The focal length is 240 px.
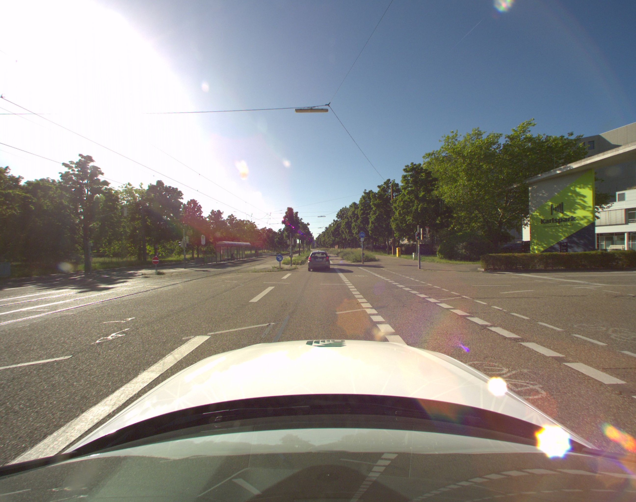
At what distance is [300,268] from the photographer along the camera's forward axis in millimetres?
20249

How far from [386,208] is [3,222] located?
1850 inches

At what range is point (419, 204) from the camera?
25.5 m

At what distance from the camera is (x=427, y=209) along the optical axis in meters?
24.1

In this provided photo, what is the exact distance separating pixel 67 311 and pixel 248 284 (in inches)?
233

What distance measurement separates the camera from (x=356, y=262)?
25.9 metres

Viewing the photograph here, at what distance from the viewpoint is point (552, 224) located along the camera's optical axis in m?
23.0

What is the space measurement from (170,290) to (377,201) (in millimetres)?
32352

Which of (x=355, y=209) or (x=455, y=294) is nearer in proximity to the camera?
(x=455, y=294)

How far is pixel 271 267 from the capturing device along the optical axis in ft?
73.0

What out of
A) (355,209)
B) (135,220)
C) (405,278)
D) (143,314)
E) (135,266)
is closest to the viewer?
(143,314)

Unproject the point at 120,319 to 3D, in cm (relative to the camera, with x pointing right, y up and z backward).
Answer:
(-489, -166, -576)

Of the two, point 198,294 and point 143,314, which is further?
point 198,294

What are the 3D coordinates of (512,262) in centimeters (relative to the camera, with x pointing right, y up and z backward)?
(1240, -83, -1556)

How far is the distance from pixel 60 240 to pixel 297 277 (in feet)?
95.4

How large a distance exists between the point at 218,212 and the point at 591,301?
226 ft

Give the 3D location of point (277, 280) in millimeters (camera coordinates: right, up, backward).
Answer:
(-2402, -1605, -12708)

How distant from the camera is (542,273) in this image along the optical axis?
45.6 ft

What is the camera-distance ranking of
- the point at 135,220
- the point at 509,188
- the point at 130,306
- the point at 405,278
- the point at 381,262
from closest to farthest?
the point at 130,306, the point at 405,278, the point at 381,262, the point at 509,188, the point at 135,220

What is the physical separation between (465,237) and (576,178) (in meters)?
9.95

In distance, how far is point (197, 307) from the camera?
22.1 feet

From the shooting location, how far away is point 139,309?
265 inches

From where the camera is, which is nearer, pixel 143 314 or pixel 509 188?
pixel 143 314
